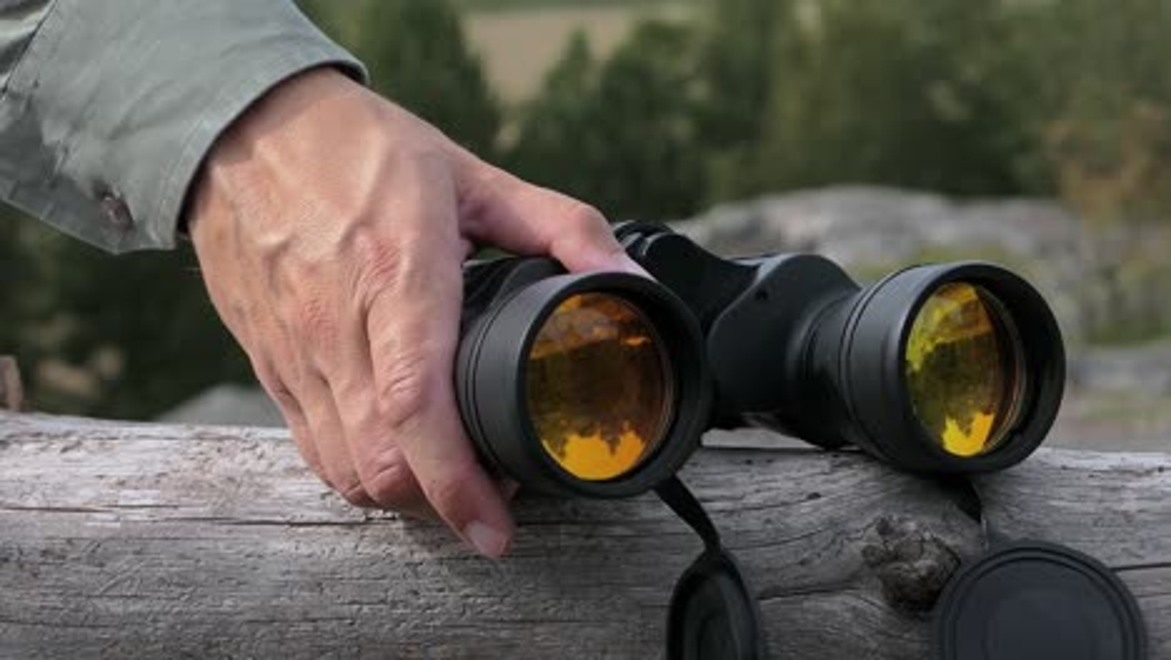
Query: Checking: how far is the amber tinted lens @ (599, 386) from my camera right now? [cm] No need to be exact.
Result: 71 cm
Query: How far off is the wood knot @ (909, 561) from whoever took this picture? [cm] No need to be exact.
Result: 73 cm
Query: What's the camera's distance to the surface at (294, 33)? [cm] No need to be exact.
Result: 75 cm
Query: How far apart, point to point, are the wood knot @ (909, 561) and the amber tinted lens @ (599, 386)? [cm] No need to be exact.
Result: 10 cm
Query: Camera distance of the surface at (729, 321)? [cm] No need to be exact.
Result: 75 cm
